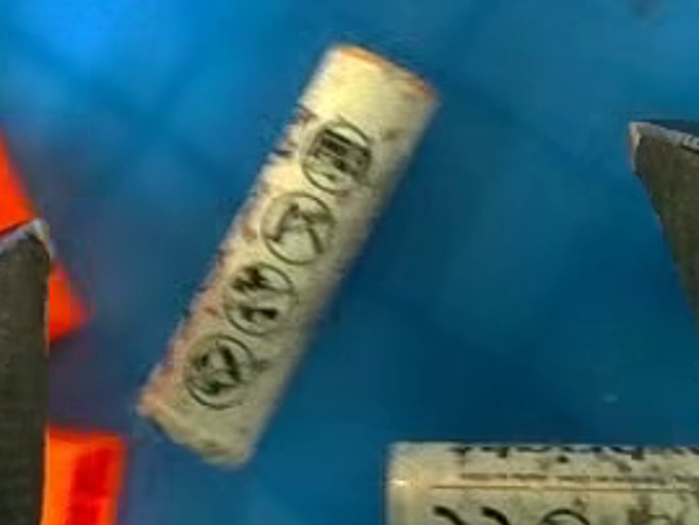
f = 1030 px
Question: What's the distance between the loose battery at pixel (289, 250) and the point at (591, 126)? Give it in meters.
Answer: 0.038m

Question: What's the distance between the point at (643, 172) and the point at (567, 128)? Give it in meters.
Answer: 0.013m

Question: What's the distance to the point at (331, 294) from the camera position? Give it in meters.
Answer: 0.120m

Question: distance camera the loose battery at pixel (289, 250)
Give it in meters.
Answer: 0.118m

